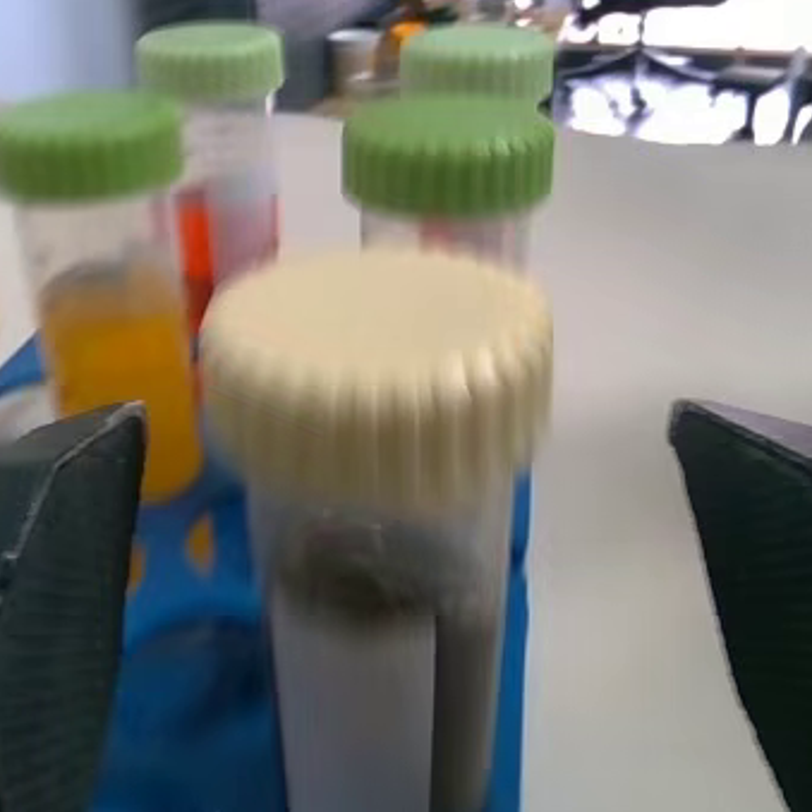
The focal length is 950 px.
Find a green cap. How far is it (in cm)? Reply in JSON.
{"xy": [422, 154], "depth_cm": 15.0}
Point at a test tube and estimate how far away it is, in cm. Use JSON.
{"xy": [87, 161], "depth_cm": 16.5}
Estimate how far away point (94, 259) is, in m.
0.176
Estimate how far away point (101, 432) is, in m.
0.100
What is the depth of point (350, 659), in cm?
10.9
